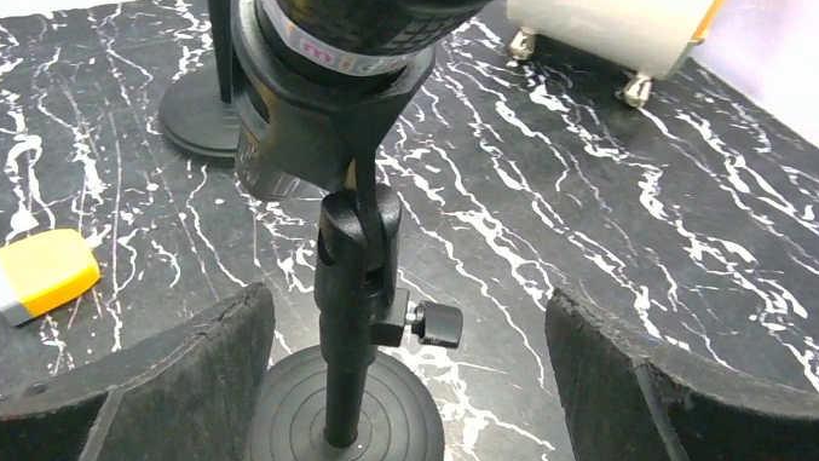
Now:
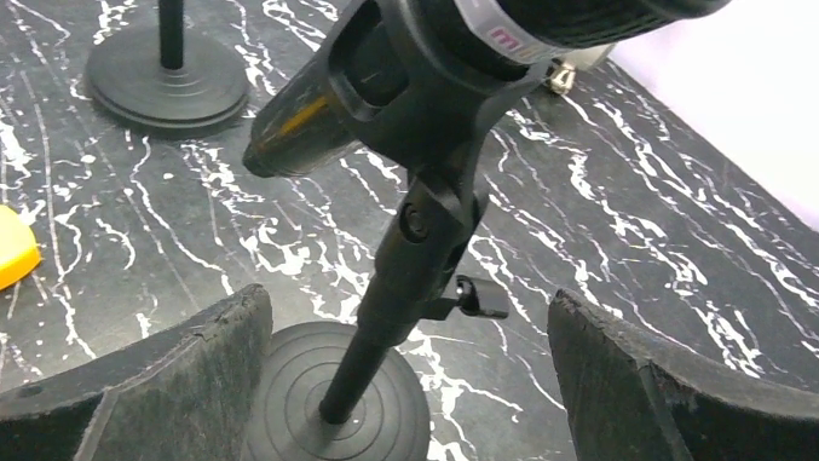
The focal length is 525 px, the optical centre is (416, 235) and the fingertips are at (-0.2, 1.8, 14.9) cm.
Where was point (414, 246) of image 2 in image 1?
[329, 269]
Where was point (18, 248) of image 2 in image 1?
[80, 266]
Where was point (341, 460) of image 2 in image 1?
out of view
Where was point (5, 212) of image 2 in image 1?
[73, 235]
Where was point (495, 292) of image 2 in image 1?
[448, 318]
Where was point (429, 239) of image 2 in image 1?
[339, 261]
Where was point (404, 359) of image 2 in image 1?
[423, 386]
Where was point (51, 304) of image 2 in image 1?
[103, 317]
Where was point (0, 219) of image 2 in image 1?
[68, 241]
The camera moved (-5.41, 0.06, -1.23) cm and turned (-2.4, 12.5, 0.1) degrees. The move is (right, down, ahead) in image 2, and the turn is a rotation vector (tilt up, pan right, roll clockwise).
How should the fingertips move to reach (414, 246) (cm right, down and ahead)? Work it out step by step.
Same point in image 1: (329, 269)
Lens distortion: small
With the camera's turn undone = (329, 269) rotated by (2.4, -12.5, -0.1) degrees = (205, 249)
Parallax in x = 205 - 414 = -209 px
Pixels from centre = 205 - 416 = -211 px
Depth = (focal length · move right - pixels from centre · move ahead) / parallax = (525 · (-5.41) - (-211) · (-1.23)) / (-209) = (-2840.25 - 259.53) / (-209) = -3099.78 / (-209) = 14.8 cm
Right of the camera = (x - centre x) · depth / focal length = (414 - 416) · 14.8 / 525 = -0.1 cm
Down from the camera = (y - centre y) · depth / focal length = (246 - 235) · 14.8 / 525 = 0.3 cm
From the fingertips = (right, down, depth) - fingertips = (-0.1, 0.3, 14.8) - (-0.2, 1.8, 14.9) = (0.1, -1.5, -0.1) cm
Would closing now pinch that exact spot? maybe
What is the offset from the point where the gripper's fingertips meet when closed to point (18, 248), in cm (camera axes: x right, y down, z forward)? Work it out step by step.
Same point in image 1: (80, 266)
Lens distortion: small
With the camera's turn undone = (80, 266) rotated by (2.4, -12.5, -0.1) degrees = (-110, 249)
Parallax in x = -110 - 18 = -128 px
Pixels from centre = -110 - 416 = -526 px
Depth = (focal length · move right - pixels from centre · move ahead) / parallax = (525 · (-5.41) - (-526) · (-1.23)) / (-128) = (-2840.25 - 646.98) / (-128) = -3487.23 / (-128) = 27.2 cm
Right of the camera ≈ -20.9 cm
Down from the camera ≈ 0.7 cm
From the fingertips = (right, down, depth) - fingertips = (-20.9, 0.7, 27.2) - (-0.2, 1.8, 14.9) = (-20.7, -1.1, 12.3) cm
Would closing now pinch that exact spot? no
